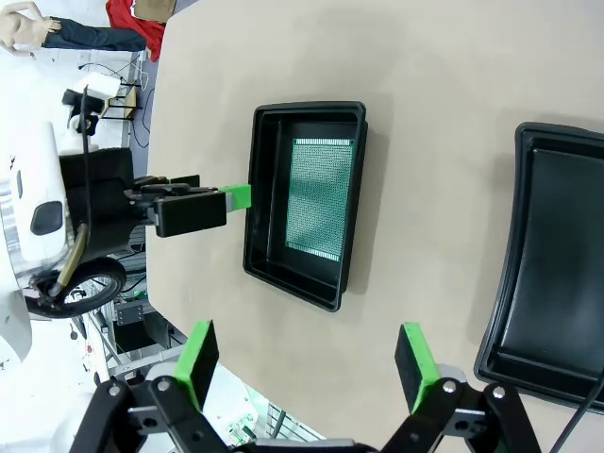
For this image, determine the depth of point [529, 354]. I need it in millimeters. 216 millimeters
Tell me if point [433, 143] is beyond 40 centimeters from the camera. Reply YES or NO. NO
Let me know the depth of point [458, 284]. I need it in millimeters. 258 millimeters
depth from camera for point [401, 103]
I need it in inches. 10.7 inches
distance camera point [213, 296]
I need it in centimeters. 48.9 centimeters
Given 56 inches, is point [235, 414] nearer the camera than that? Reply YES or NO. YES
